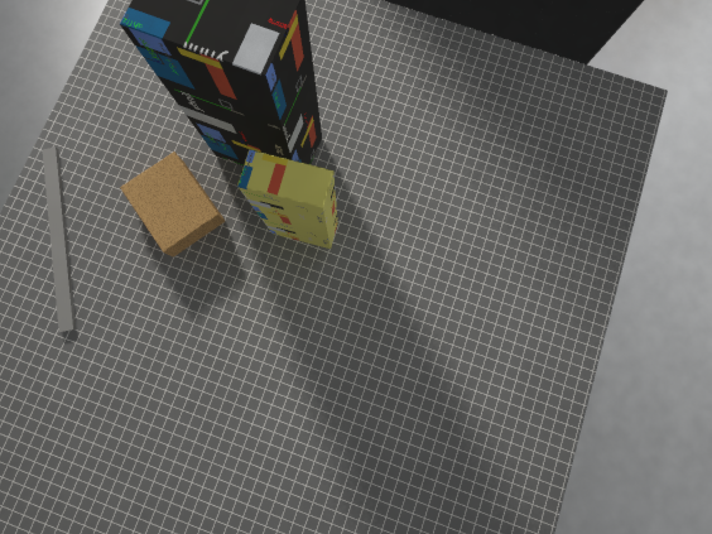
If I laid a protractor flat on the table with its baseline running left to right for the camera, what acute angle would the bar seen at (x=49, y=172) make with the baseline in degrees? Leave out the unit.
78

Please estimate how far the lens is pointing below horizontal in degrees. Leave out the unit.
82

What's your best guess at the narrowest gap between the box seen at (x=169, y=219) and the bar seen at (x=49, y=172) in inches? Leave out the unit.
3.2

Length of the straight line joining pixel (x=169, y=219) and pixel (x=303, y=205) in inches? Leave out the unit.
8.6

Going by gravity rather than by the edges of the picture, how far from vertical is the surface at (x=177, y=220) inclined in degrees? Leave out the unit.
90

